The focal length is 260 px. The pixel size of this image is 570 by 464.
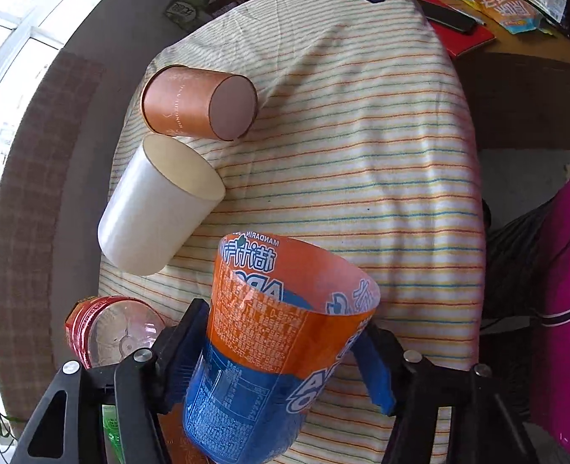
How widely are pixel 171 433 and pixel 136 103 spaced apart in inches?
16.55

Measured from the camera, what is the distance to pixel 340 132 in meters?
0.16

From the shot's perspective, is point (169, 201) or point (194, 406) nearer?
point (194, 406)

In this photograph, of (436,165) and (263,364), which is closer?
(263,364)

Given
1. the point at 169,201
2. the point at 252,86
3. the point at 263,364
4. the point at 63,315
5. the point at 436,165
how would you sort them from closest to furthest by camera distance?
the point at 263,364 < the point at 436,165 < the point at 169,201 < the point at 252,86 < the point at 63,315

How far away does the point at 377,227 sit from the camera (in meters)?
0.14

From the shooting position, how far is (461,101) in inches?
4.88

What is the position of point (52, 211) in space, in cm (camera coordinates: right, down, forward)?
(-38.3, -3.8, 30.1)

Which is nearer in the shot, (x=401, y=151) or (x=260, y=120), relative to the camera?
(x=401, y=151)

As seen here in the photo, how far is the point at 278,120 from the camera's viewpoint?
0.18 m

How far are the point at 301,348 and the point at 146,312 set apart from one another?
16.8 centimetres

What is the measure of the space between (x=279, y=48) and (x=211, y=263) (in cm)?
20.0

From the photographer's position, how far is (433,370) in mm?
68

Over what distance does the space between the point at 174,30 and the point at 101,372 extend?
2.665 feet

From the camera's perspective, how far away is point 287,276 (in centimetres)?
8.6

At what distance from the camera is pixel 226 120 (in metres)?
0.17

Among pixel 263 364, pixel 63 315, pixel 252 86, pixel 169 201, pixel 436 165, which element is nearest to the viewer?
pixel 263 364

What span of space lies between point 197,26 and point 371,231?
0.78 meters

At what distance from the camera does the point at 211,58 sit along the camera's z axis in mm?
248

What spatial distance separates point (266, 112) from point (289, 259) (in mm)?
141

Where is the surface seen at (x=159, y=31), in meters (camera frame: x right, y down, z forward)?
(-0.324, -0.539, 0.477)

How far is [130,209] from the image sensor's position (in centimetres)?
14.6

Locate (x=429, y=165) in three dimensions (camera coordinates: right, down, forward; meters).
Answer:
(0.080, -0.037, 0.125)
